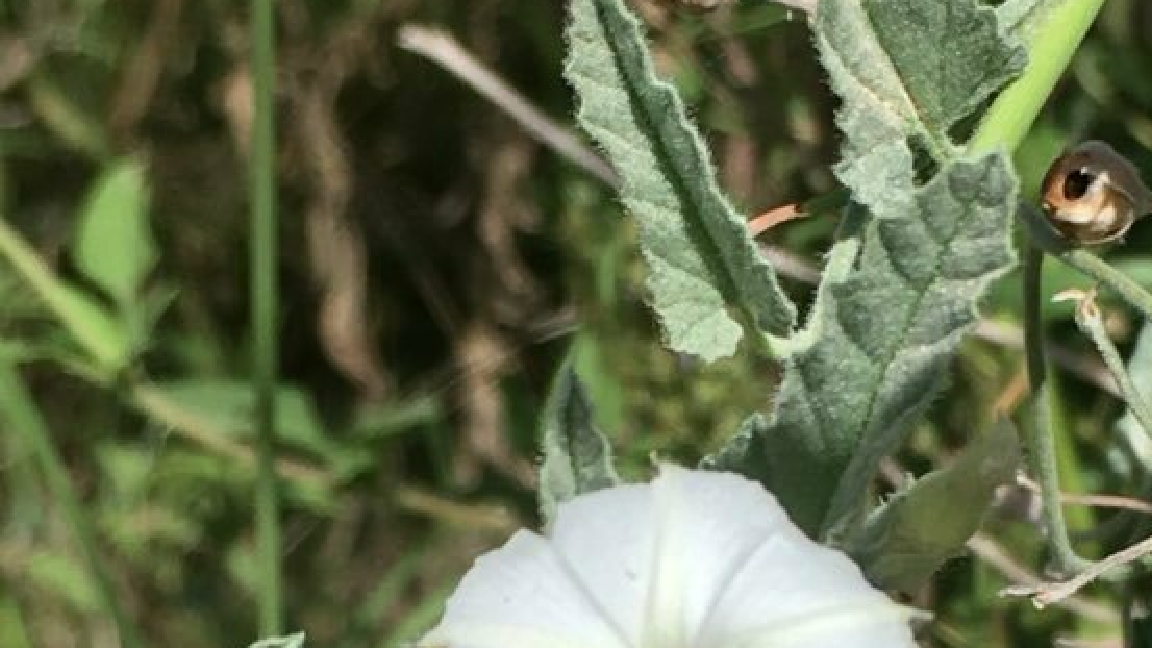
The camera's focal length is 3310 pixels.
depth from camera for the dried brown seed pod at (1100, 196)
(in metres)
0.198
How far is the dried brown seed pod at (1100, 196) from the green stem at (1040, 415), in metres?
0.014
